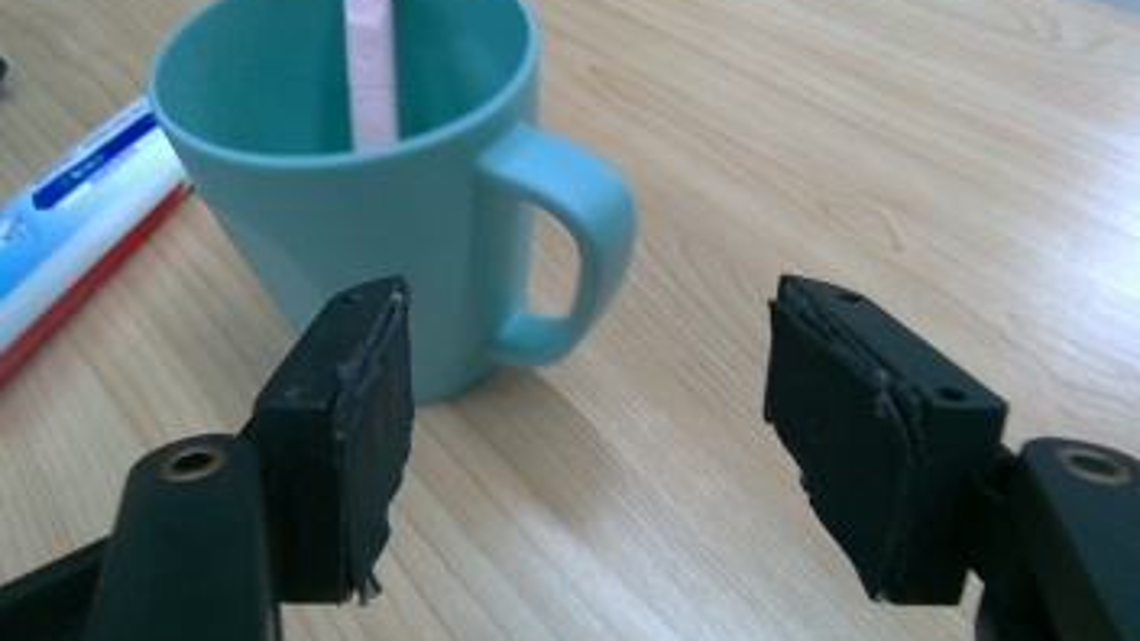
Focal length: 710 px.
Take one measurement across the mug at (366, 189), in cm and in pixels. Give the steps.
Actual span: about 7.8 cm
Endpoints: (245, 257), (536, 95)
Span in the image = sqrt((536 - 245)^2 + (257 - 95)^2) = 333 px
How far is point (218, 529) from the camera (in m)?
0.058
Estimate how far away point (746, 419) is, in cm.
20.3
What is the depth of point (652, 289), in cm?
23.6
